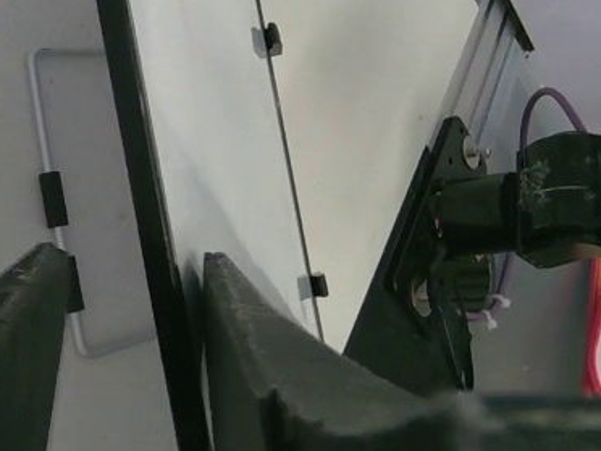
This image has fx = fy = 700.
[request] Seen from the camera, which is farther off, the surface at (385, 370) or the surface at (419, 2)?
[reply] The surface at (419, 2)
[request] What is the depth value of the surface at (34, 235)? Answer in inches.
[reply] 12 inches
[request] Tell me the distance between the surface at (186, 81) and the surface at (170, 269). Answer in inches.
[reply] 2 inches
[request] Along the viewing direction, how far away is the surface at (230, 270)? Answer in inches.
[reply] 5 inches
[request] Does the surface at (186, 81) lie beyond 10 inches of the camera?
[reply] No
